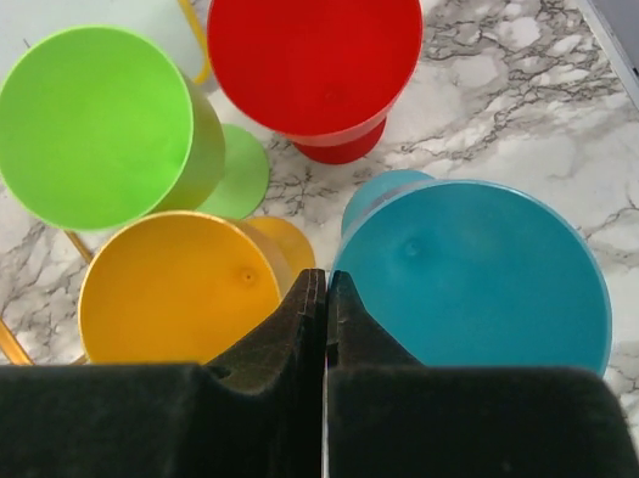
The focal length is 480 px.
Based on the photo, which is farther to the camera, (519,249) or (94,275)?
(94,275)

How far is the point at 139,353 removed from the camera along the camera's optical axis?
222 mm

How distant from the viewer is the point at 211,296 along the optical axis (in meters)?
0.28

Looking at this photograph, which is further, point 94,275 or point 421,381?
point 94,275

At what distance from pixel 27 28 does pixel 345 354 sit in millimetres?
309

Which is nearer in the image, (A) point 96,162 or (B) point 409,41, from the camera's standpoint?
(B) point 409,41

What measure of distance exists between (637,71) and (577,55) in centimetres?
4.9

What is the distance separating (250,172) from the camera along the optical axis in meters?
0.35

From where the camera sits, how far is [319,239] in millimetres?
352

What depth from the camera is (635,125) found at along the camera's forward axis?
1.068 feet

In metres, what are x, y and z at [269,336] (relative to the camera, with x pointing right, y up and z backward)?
(-0.009, -0.019, -0.093)

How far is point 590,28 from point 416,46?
9.37 inches

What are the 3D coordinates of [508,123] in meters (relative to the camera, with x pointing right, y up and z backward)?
(0.136, 0.084, -0.334)

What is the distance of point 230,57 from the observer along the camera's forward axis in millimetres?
193

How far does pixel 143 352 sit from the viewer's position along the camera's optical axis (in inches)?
8.81

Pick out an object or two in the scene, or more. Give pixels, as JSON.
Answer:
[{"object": "standing teal glass", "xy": [477, 280]}]

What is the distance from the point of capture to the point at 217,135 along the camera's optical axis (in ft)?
0.74

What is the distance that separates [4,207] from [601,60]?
0.46 m
